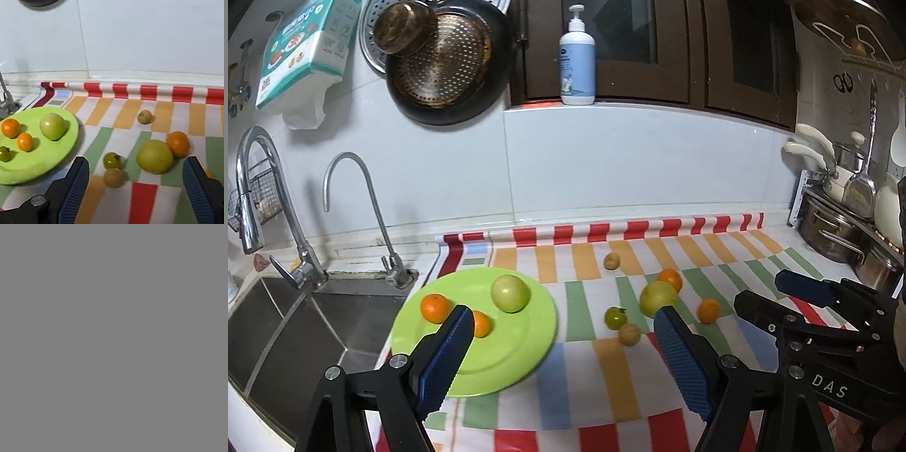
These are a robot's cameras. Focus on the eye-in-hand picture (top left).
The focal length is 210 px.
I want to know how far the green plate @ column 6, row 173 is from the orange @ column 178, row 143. 28.5 cm
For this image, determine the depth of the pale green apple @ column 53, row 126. 35.6 cm
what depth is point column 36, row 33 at 48.8 cm
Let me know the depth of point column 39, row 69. 55.1 cm
